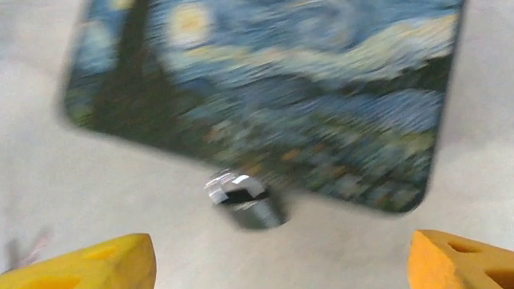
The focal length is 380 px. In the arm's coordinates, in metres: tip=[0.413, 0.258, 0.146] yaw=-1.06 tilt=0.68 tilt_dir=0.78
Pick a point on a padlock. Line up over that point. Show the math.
Padlock: pixel (246, 200)
Spot straight below the gripper: (327, 214)
Offset right in the image ≈ -0.039 m
Offset up in the image ≈ 0.009 m
Image right, in the arm's axes = (cos(yaw), sin(yaw)) = (cos(-1.06), sin(-1.06)) = (0.489, -0.872)
Image up, in the arm's axes = (-sin(yaw), cos(yaw)) = (0.872, 0.489)
Move = offset right * image right + offset up * image up = -0.039 * (0.489, -0.872) + 0.009 * (0.872, 0.489) = (-0.011, 0.038) m
New position = tip + move = (0.413, 0.258) + (-0.011, 0.038) = (0.402, 0.296) m
Distance to move = sqrt((-0.011)^2 + 0.038^2) = 0.040 m
Already lined up (within 0.02 m)? 0.040 >= 0.02, so no
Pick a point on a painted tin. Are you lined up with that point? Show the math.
Painted tin: pixel (279, 43)
Spot straight below the gripper: (327, 214)
Offset right in the image ≈ -0.010 m
Offset up in the image ≈ 0.076 m
Image right, in the arm's axes = (cos(yaw), sin(yaw)) = (cos(-1.06), sin(-1.06)) = (0.489, -0.872)
Image up, in the arm's axes = (-sin(yaw), cos(yaw)) = (0.872, 0.489)
Move = offset right * image right + offset up * image up = -0.010 * (0.489, -0.872) + 0.076 * (0.872, 0.489) = (0.061, 0.046) m
New position = tip + move = (0.413, 0.258) + (0.061, 0.046) = (0.474, 0.304) m
Distance to move = sqrt(0.061^2 + 0.046^2) = 0.076 m
Lined up (within 0.02 m)? 0.076 >= 0.02, so no
